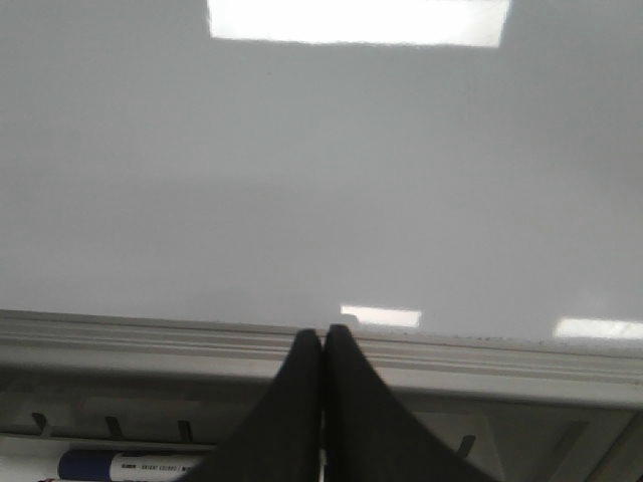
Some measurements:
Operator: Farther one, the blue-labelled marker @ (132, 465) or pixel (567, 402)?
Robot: Farther: the blue-labelled marker @ (132, 465)
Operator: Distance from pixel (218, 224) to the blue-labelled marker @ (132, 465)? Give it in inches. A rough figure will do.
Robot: Around 7in.
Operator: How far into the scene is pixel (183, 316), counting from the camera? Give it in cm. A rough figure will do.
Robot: Depth: 20cm.
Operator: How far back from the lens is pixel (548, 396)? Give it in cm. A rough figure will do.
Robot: 18cm or so.
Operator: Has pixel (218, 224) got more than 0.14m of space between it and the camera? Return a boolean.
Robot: true
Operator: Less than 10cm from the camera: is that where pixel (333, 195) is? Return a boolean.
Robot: false
